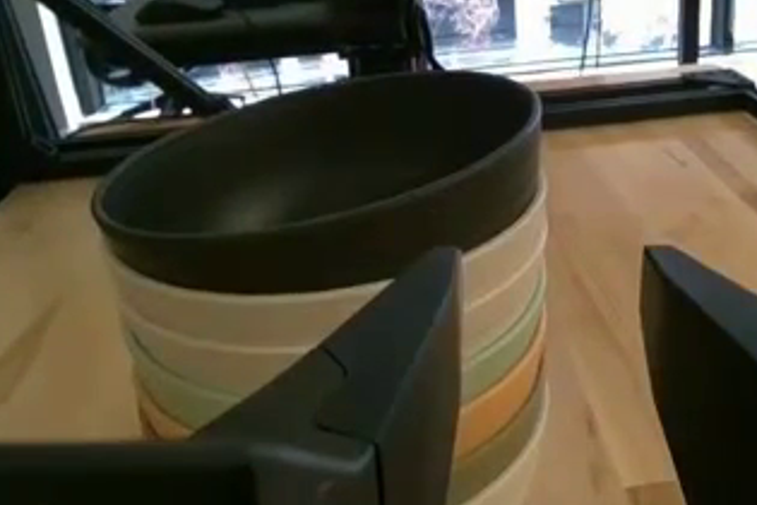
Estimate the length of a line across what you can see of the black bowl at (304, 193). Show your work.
Physical span ~ 13.1 cm
Edges: (105, 232), (538, 145)
Span in the image = sqrt((538 - 105)**2 + (232 - 145)**2) = 442 px
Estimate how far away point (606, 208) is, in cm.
62.9
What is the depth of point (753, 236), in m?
0.57
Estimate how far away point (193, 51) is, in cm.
111.2
